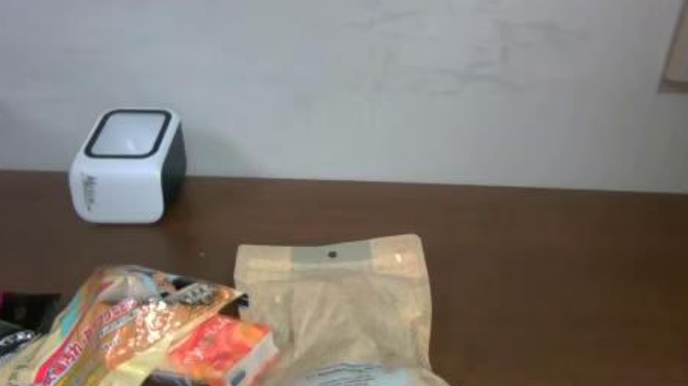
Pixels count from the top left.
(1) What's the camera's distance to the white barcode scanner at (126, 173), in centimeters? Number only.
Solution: 48.4
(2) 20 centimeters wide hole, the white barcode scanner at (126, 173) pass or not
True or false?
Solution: True
